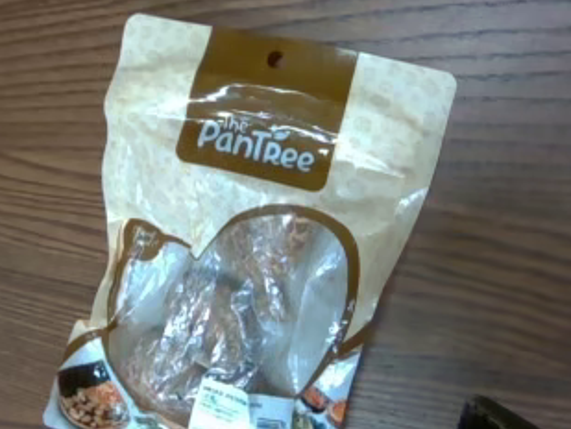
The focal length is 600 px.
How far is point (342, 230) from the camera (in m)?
0.27
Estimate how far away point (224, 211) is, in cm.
28.0
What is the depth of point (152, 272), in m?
0.31
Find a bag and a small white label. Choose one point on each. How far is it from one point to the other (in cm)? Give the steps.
Bag: at (276, 143), depth ≈ 27.1 cm
Small white label: at (239, 422), depth ≈ 29.3 cm
Gap across the image ≈ 13.5 cm
Depth gap = 29.3 - 27.1 = 2.2 cm
Straight-line distance = √(gap across the image² + depth gap²) = √(13.5² + 2.2²) = 13.7 cm
